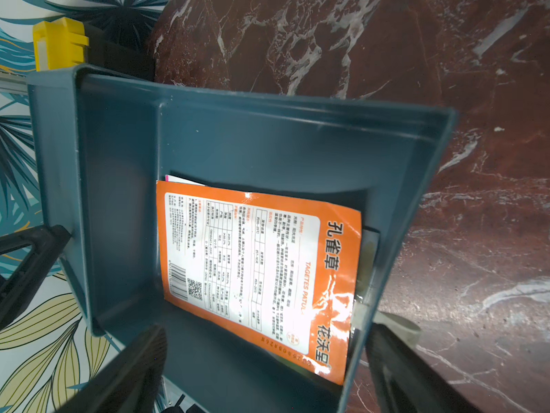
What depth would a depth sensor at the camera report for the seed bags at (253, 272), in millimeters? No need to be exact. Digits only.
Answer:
162
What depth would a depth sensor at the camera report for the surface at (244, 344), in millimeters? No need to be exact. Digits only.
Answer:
182
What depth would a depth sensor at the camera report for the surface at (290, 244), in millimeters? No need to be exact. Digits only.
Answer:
146
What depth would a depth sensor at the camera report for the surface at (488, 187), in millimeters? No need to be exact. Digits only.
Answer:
199
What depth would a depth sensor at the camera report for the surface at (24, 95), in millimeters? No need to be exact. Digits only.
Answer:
557
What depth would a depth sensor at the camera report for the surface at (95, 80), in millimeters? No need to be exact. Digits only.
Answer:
135
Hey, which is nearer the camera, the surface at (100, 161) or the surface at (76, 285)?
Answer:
surface at (100, 161)
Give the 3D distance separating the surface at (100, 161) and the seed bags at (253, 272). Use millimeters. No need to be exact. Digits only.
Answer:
128
